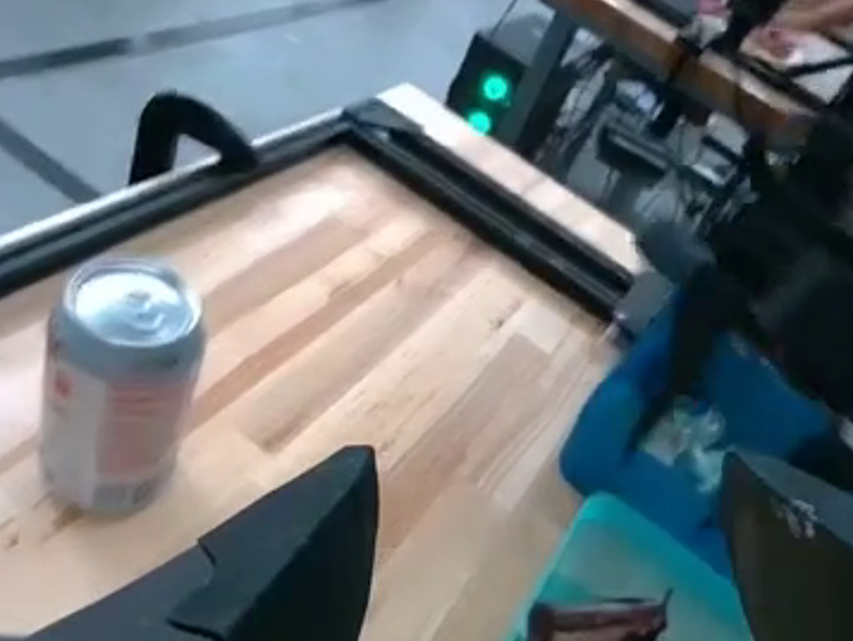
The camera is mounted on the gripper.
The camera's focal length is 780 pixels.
Estimate the left/right move needed to align the gripper with the silver can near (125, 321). -> About 0.16 m to the left, I think.
By how much should the gripper move forward to bring its tips level with the silver can? -> That'd be 0.21 m.
What's the move from fingertips to the maroon-brown candy bar near (574, 632), per gripper axis? -> 0.04 m to the right, 0.23 m down and 0.25 m forward, gripper frame.
